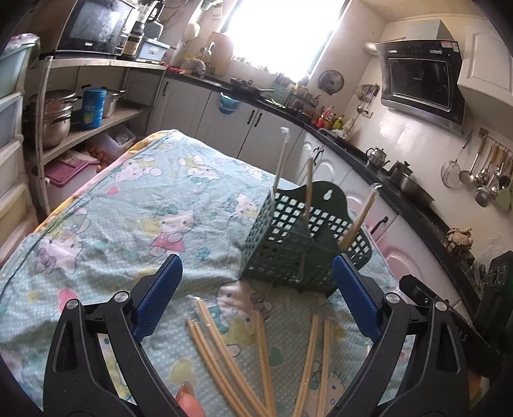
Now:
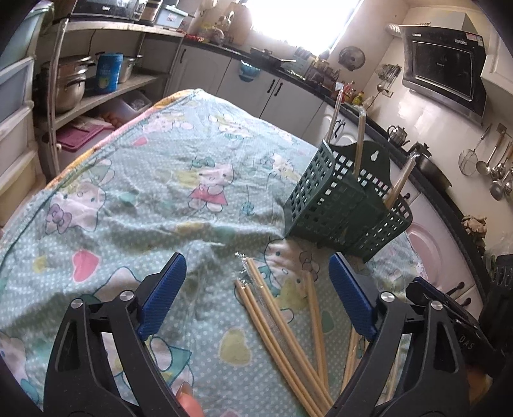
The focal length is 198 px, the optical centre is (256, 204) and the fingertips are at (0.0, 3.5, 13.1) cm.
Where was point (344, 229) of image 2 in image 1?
[300, 267]
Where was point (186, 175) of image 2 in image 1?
[150, 223]
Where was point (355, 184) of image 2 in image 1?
[301, 228]
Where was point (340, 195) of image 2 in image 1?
[284, 241]
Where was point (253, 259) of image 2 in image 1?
[204, 301]
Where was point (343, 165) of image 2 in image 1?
[295, 207]
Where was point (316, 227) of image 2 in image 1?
[268, 269]
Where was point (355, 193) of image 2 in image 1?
[299, 239]
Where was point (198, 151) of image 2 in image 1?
[163, 198]
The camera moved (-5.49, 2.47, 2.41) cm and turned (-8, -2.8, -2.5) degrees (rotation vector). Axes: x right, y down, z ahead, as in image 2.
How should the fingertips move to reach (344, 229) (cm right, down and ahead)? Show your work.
In image 1: (300, 267)
Lens distortion: too large to triangulate
Depth ≈ 26.1 cm
Right of the camera ≈ 12.6 cm
Down from the camera ≈ 3.5 cm
From the fingertips = (right, down, depth) − fingertips = (12.6, 3.5, 26.1) − (0.0, 3.5, 13.1) = (12.6, 0.0, 13.0) cm
Would closing now pinch that exact spot? no
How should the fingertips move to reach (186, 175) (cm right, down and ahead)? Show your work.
In image 1: (150, 223)
Lens distortion: too large to triangulate
Depth ≈ 26.5 cm
Right of the camera ≈ -9.8 cm
Down from the camera ≈ -4.1 cm
From the fingertips = (right, down, depth) − fingertips = (-9.8, -4.1, 26.5) − (0.0, 3.5, 13.1) = (-9.8, -7.6, 13.4) cm
Would closing now pinch that exact spot? no
